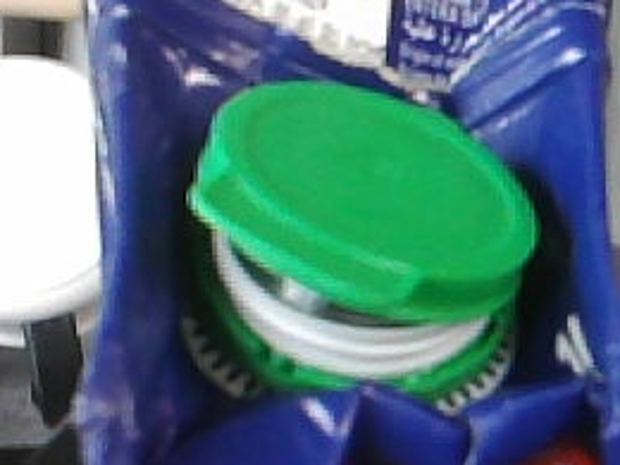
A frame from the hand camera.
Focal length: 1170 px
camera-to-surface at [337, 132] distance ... 9 cm
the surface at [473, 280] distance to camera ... 8 cm
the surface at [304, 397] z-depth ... 8 cm
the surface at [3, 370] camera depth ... 50 cm
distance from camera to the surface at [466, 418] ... 9 cm
